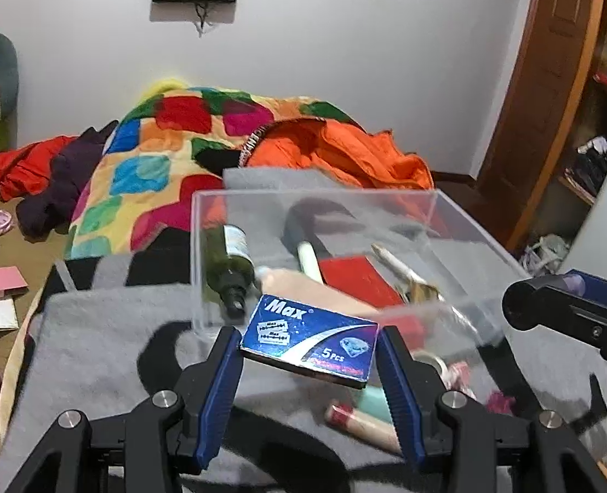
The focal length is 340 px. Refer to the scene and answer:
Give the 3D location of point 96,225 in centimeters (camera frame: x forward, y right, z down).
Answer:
(50.7, -36.0, -3.7)

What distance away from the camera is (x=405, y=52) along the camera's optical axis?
5.584 feet

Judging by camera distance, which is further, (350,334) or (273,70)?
(273,70)

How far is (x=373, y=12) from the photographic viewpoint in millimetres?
1499

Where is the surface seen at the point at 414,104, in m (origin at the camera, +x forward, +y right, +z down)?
(1.945, 0.708, -0.912)

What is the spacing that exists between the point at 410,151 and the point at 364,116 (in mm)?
468

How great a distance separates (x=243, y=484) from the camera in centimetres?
15.4

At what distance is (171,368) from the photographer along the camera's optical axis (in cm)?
21.4

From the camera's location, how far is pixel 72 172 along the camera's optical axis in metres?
0.72

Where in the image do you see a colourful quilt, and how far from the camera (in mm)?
[158,154], 687 mm

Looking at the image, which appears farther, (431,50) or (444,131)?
(444,131)

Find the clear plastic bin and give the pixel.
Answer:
(212,203)

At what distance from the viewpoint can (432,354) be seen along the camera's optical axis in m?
0.23

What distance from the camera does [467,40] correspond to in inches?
67.48

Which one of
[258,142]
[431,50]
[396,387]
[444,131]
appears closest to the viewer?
[396,387]

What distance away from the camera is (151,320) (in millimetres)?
244

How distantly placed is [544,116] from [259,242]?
224.0cm

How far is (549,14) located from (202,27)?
2182 millimetres

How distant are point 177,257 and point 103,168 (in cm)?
47.6
